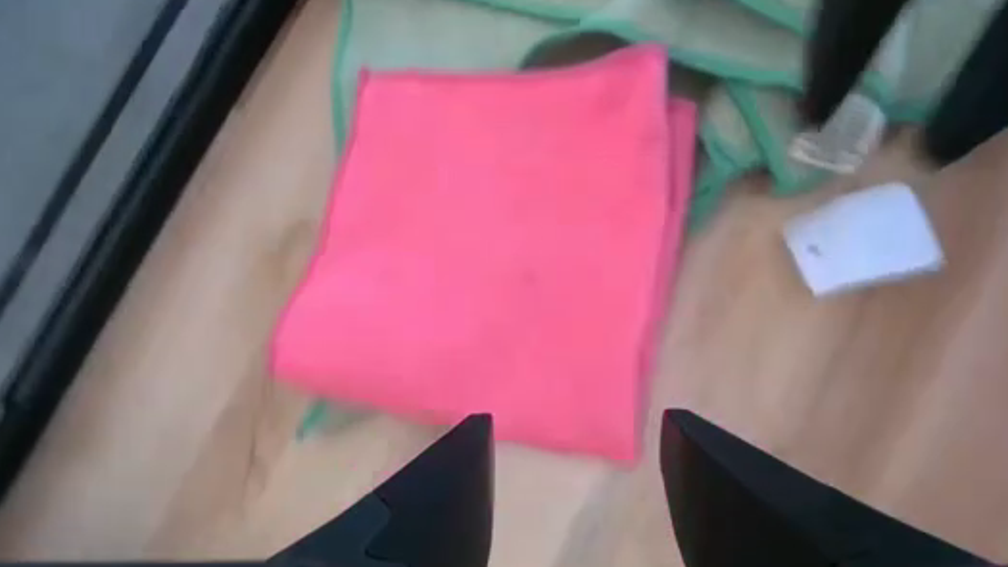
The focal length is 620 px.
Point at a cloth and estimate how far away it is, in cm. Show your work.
Position in the image: (479, 302)
Endpoints: (450, 422), (519, 74)
Apparent size = sqrt((519 - 450)^2 + (422 - 74)^2) = 355 px
Real size ≈ 14.5 cm
Distance from the camera = focal length * real size / apparent size = 620 * 14.5 / 355 = 25.3 cm
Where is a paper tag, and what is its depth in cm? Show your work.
Position in the image: (863, 241)
Endpoints: (851, 194), (872, 282)
Apparent size = sqrt((872 - 851)^2 + (282 - 194)^2) = 90 px
Real size ≈ 3.5 cm
Distance from the camera = focal length * real size / apparent size = 620 * 3.5 / 90 = 24.1 cm
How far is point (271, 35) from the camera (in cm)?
34.3
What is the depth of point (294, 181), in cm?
31.8
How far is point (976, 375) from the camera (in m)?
0.214
